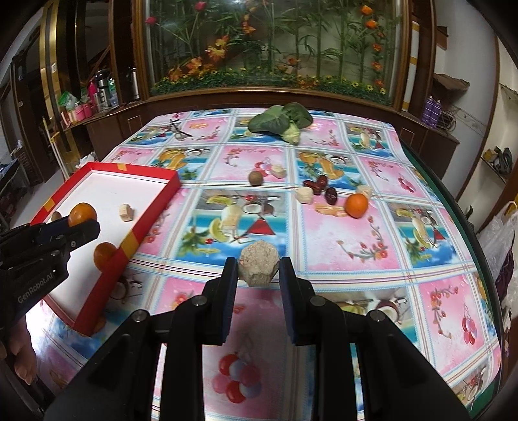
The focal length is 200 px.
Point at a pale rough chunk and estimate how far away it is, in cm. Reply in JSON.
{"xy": [259, 267], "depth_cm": 11.5}
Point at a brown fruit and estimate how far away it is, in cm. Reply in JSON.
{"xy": [255, 177], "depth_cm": 27.5}
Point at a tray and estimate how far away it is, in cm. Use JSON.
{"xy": [141, 232], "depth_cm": 20.9}
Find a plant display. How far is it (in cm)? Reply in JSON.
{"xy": [269, 48], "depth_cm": 89.3}
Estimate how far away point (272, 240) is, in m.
0.22
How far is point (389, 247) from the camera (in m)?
0.20
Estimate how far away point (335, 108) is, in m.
1.02
